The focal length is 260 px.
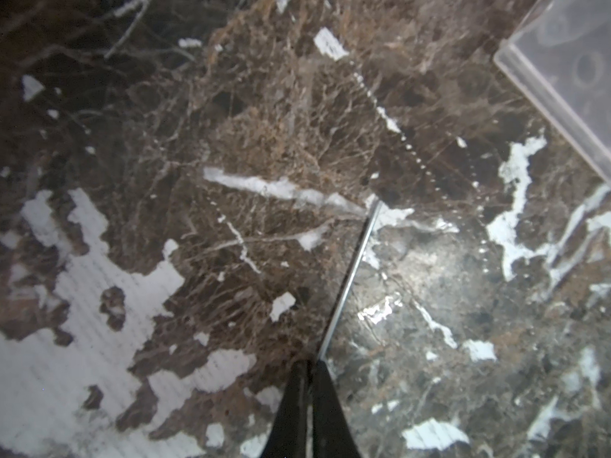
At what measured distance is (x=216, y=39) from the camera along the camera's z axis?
0.08 m

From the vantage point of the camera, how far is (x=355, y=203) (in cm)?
9.2

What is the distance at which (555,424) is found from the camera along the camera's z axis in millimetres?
109

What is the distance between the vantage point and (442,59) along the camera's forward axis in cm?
8.8

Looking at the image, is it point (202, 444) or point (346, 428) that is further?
point (202, 444)

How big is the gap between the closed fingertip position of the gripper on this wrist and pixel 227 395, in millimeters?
30

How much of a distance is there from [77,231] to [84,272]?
0.044 ft

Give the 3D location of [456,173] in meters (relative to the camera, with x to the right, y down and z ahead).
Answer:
(0.055, -0.019, 0.093)

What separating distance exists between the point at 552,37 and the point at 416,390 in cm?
12.6

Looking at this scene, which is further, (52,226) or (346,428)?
(52,226)

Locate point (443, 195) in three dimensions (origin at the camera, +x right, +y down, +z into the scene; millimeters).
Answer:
(51, -11, 94)

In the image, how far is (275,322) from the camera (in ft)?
0.31

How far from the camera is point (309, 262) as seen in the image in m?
0.09

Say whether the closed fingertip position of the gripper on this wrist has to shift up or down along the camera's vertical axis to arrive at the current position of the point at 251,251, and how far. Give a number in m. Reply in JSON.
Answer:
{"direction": "up", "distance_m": 0.043}

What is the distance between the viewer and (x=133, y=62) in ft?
0.27

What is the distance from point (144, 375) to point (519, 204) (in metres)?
0.15

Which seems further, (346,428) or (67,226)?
(67,226)

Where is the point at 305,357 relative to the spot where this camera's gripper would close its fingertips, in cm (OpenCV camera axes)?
(0.0, -0.5, 0.3)

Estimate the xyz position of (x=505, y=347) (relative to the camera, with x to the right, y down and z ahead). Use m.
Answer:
(0.081, 0.045, 0.103)

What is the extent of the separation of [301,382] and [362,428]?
0.04 metres

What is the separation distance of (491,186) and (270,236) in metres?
0.08

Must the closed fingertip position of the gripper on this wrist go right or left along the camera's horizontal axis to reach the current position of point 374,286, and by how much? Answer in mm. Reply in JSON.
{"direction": "right", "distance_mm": 26}

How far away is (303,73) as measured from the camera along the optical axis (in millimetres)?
86

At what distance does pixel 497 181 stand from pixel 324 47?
7.7 centimetres

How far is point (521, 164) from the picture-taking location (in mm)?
95
